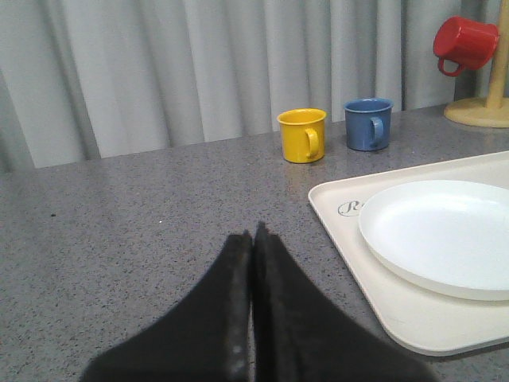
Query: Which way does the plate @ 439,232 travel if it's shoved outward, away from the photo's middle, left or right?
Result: right
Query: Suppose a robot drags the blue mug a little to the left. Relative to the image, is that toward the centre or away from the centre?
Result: toward the centre
